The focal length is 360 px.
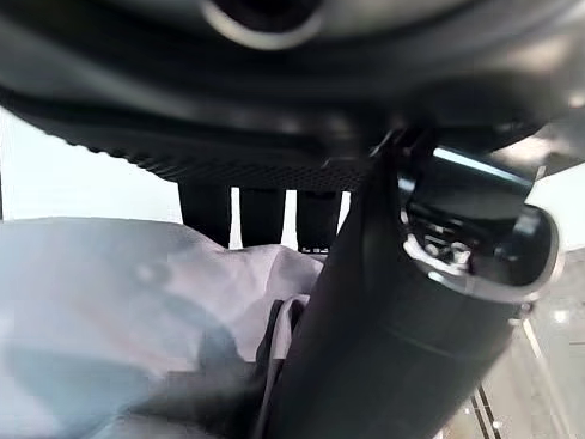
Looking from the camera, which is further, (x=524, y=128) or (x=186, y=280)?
(x=186, y=280)

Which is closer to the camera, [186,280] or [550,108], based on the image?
[550,108]

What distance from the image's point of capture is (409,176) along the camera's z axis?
0.071 meters

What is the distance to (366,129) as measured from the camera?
68 mm

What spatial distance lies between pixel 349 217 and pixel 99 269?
88 mm

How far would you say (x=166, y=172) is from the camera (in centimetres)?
10.6

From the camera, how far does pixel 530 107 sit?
63mm

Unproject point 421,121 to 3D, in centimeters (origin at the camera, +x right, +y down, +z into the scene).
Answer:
(2.3, -1.7, 6.7)

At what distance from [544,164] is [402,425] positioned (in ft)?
0.204

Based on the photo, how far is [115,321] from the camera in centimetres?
10.9

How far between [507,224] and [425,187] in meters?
0.020

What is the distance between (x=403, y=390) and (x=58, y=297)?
0.336ft

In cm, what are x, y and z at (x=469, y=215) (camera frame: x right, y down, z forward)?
(3.6, -0.1, 7.3)

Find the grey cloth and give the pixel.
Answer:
(56,351)

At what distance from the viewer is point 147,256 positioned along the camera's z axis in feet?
0.413

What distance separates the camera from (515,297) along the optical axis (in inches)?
2.55

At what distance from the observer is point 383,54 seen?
0.190 feet

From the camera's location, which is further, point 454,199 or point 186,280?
point 186,280
